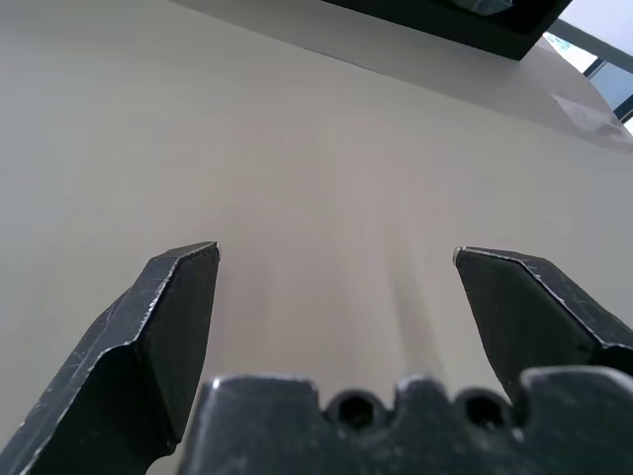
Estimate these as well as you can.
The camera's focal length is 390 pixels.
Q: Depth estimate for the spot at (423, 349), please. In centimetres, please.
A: 13.2 cm
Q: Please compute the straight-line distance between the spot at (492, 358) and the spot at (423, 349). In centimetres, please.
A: 4.8 cm
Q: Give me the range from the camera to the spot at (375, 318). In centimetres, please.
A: 13.4 cm
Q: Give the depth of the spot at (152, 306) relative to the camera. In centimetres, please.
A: 6.3 cm
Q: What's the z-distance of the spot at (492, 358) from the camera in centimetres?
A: 8.6 cm
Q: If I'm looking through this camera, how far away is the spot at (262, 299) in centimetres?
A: 11.2 cm
